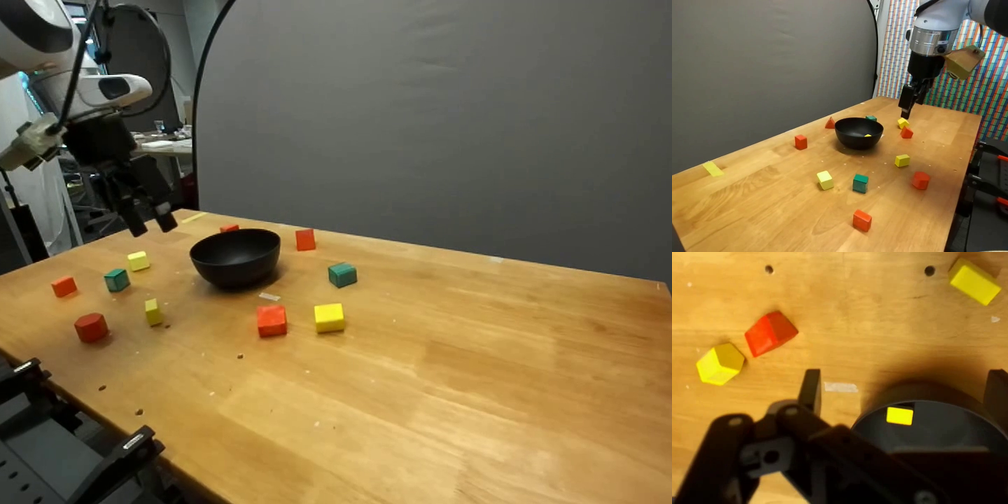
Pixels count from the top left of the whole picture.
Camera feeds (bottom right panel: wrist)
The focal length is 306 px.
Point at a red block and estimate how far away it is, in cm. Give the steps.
Position in the image: (770, 333)
Edges: (747, 343), (790, 321)
Size in the image = √((790 - 747)² + (343 - 321)²) = 48 px
Actual size ≈ 5.1 cm
Distance from the camera = focal length × actual size / size in the image = 306 × 5.1 / 48 = 32.5 cm
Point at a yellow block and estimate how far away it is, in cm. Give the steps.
Position in the image: (720, 364)
Edges: (702, 382), (737, 349)
Size in the image = √((737 - 702)² + (382 - 349)²) = 48 px
Actual size ≈ 5.5 cm
Distance from the camera = focal length × actual size / size in the image = 306 × 5.5 / 48 = 35.1 cm
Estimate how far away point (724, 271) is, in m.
0.328
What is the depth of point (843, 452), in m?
0.086
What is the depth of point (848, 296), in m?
0.309
